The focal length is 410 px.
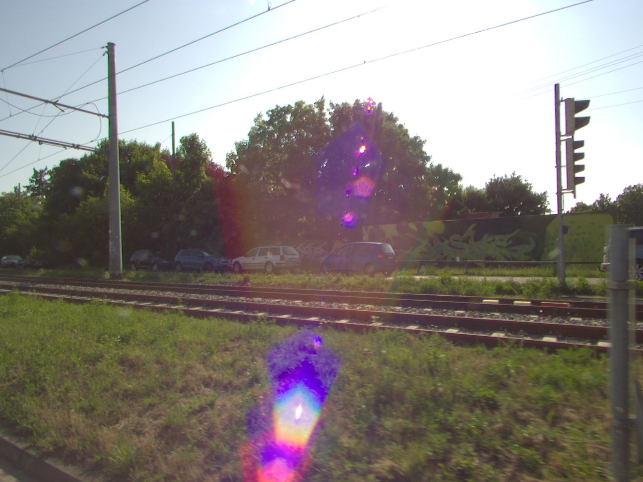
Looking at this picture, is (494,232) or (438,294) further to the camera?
(494,232)

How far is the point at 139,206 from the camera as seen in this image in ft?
100

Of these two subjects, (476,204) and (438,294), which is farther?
(476,204)

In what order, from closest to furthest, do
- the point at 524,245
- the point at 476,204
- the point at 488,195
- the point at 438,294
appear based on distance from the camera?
the point at 438,294 → the point at 524,245 → the point at 476,204 → the point at 488,195

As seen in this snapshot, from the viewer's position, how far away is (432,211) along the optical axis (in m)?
46.2

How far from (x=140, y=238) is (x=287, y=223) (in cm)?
1202

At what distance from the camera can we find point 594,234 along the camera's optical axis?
70.0 ft

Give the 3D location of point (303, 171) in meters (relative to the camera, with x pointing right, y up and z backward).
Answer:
(-1.41, 5.19, -31.98)

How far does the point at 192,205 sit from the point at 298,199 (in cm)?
945

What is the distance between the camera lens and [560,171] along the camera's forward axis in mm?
9564

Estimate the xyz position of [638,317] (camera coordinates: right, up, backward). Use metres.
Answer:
(5.07, -1.17, -6.43)

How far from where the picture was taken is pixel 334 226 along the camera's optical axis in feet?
136

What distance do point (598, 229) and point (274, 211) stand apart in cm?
1956

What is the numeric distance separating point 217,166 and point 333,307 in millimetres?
30383

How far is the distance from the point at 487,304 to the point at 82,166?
43.7 m

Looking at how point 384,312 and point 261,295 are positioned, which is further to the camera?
point 261,295

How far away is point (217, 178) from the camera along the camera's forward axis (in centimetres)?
3523

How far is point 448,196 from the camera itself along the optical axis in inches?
1888

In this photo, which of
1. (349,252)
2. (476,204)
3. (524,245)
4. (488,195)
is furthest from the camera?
(488,195)

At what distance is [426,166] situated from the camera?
1548 inches

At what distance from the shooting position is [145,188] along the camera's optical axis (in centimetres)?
3031

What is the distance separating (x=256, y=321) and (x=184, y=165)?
26193 millimetres

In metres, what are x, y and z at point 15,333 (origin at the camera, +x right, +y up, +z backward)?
(-4.17, -1.21, -5.66)
